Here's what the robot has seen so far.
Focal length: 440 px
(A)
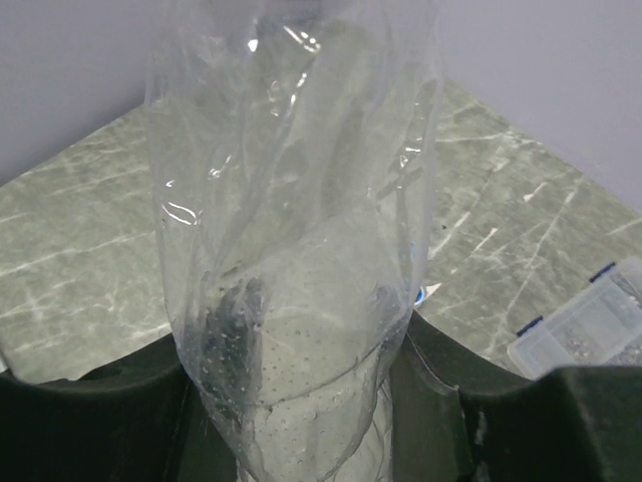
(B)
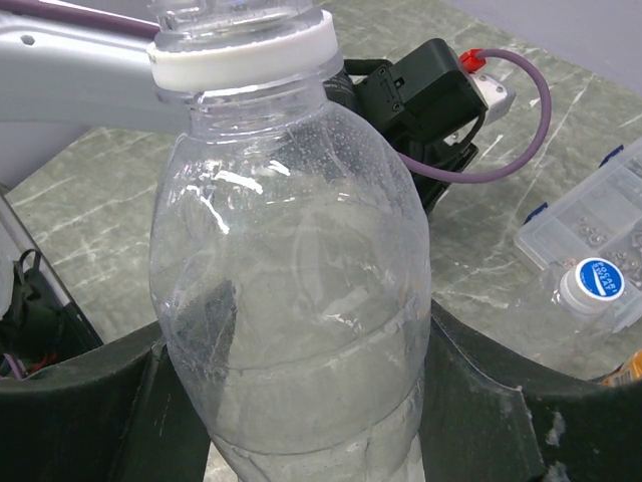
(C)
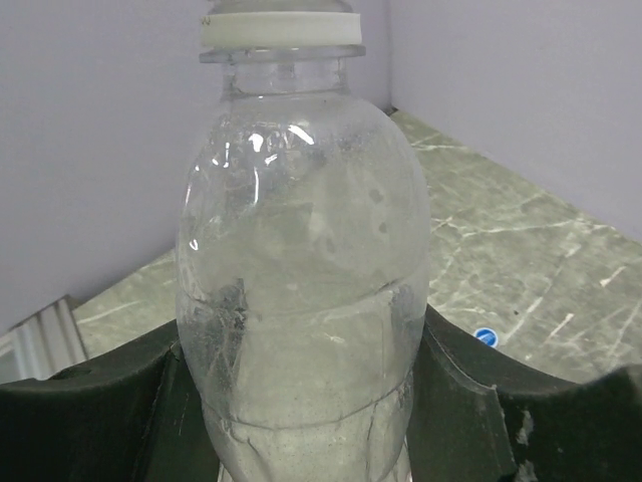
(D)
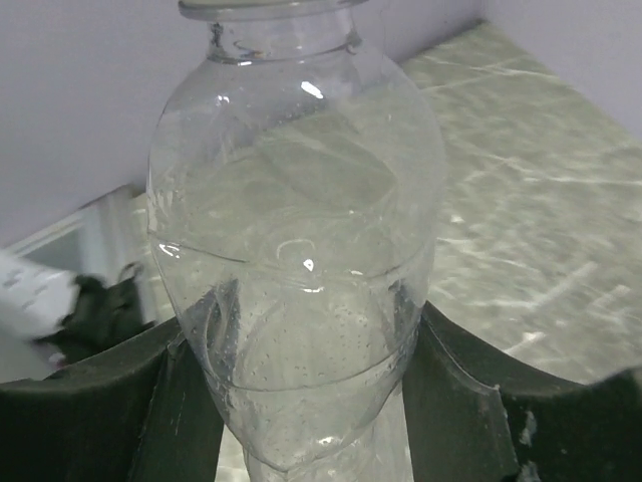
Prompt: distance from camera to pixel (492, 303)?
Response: Around 51.5 cm.

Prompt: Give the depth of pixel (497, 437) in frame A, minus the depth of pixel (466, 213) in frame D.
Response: -53.7 cm.

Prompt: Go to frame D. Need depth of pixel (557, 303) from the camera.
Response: Around 49.6 cm.

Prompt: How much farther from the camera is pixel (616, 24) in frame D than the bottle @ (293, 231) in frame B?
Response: 45.6 cm.

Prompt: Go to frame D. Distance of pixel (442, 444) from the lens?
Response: Around 8.4 cm.

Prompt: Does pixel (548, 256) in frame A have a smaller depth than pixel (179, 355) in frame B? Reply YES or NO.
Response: NO.

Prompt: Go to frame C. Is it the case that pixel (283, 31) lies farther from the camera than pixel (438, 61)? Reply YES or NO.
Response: NO.

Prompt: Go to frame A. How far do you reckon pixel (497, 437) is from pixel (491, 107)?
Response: Around 68.9 cm.

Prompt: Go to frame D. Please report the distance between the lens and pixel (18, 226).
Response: Around 74.8 cm.

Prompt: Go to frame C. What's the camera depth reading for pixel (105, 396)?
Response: Around 6.1 cm.

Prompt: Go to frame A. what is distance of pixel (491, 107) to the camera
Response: Around 65.2 cm.

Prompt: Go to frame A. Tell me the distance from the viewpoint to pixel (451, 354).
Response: Around 8.6 cm.

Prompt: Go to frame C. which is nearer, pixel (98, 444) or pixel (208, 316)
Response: Pixel (98, 444).

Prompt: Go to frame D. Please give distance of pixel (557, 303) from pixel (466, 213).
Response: Around 16.2 cm.

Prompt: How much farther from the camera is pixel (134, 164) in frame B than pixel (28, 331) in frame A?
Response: 14.5 cm.

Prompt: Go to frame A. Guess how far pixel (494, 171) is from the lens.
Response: Around 60.1 cm.

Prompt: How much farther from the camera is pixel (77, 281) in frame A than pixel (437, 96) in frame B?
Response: 23.5 cm.

